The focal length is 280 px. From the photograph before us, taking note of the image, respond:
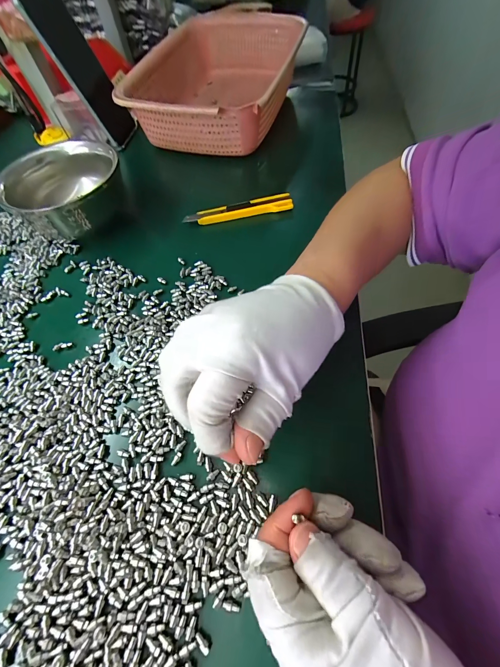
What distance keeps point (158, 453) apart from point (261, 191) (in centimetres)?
40.7

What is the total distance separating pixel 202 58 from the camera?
500 mm

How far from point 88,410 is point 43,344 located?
94mm

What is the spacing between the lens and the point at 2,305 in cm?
28.7

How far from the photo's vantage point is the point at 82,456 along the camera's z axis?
20.8 centimetres

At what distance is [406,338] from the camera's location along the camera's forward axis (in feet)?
1.257

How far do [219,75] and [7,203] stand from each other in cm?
47.9

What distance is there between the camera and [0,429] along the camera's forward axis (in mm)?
223

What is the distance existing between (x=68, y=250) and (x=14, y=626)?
0.322 m

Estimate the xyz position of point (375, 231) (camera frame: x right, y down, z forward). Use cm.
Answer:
(10.7, -8.8, 24.0)

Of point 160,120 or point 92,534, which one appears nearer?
point 92,534

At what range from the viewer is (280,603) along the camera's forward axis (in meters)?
0.120

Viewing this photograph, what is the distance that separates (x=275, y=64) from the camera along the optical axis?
1.582 feet

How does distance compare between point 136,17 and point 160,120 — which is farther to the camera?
point 136,17

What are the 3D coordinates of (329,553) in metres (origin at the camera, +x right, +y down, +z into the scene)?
(0.036, 0.100, 0.127)

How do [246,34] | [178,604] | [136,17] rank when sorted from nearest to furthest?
[178,604], [246,34], [136,17]

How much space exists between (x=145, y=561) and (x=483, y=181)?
13.39 inches

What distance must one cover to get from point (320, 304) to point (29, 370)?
25.6cm

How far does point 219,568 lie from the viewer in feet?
0.554

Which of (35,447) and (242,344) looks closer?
(242,344)

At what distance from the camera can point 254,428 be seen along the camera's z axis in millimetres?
142

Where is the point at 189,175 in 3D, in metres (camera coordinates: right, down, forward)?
(-0.090, -0.233, 0.413)

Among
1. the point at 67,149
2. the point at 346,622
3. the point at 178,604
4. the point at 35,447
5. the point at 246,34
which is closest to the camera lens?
the point at 346,622
